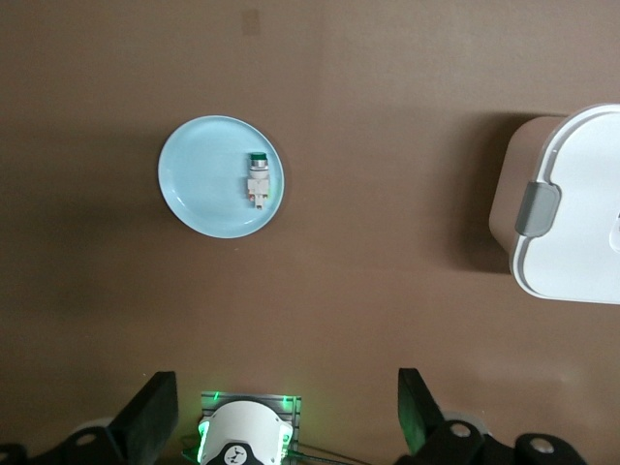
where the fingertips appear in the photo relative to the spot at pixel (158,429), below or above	above
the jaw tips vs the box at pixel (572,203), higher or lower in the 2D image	lower
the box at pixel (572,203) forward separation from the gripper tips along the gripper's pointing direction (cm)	27.2
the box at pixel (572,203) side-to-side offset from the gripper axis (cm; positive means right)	+30.8
